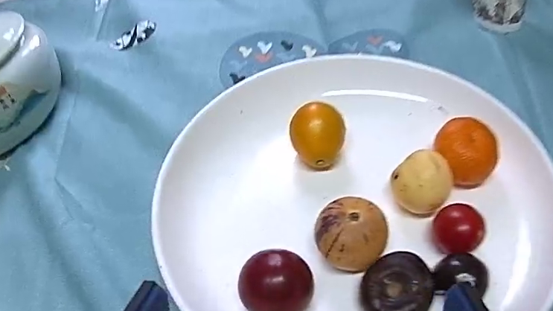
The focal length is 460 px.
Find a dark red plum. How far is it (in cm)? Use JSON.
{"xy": [275, 286], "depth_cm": 21.8}
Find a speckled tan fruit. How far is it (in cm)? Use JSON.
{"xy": [351, 234], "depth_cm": 23.7}
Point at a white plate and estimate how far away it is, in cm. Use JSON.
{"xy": [231, 186], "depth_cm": 29.7}
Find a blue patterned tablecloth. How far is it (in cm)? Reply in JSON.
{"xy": [45, 260], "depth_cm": 26.2}
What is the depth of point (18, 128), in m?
0.314
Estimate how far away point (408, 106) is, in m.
0.339
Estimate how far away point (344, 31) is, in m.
0.414
